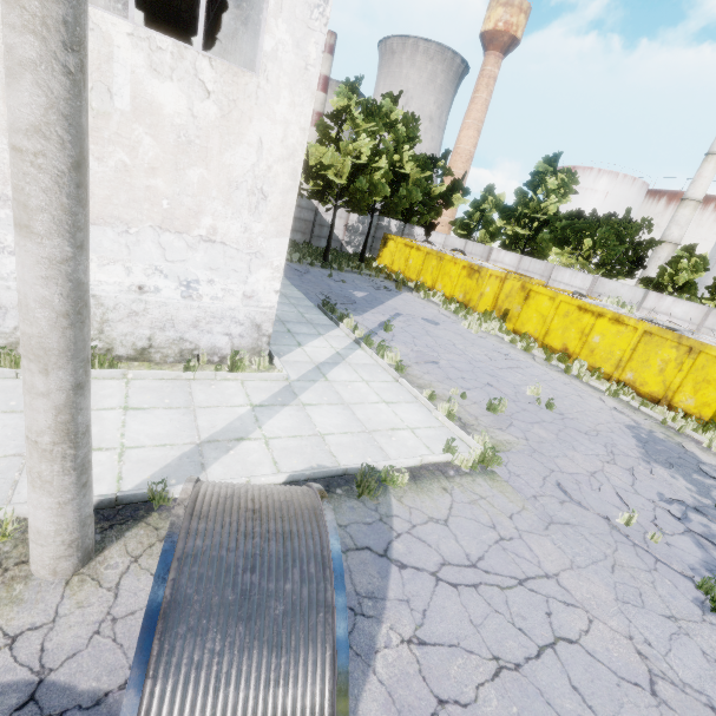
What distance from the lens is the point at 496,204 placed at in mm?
35927

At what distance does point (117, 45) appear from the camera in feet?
17.7

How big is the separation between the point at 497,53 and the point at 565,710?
291 feet

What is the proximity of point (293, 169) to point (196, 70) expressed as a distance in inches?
80.1

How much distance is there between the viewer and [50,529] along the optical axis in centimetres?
327

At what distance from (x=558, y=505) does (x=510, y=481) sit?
0.84 meters

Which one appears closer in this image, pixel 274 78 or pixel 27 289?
pixel 27 289

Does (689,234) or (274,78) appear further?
(689,234)

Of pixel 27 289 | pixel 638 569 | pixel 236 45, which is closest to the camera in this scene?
pixel 27 289

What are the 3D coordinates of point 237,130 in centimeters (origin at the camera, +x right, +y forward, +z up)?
(-207, 648, 393)

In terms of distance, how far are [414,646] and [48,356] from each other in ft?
13.6

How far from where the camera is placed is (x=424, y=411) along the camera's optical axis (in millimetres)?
8636

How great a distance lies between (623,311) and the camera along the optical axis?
52.1 ft

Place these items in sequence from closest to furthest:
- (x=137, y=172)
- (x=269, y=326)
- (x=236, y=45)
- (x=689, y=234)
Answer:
1. (x=137, y=172)
2. (x=269, y=326)
3. (x=236, y=45)
4. (x=689, y=234)

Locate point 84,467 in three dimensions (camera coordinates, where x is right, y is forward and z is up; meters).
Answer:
(-2.37, 3.27, -0.95)

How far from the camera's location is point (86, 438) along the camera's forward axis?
321 centimetres

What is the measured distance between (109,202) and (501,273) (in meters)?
19.4

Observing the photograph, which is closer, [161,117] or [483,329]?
[161,117]

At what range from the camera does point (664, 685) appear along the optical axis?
4066mm

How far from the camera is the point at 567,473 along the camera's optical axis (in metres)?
7.69

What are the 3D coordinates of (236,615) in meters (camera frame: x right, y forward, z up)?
(-0.55, 1.72, -1.17)

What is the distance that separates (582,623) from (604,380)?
1327 centimetres

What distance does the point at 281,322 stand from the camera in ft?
38.6
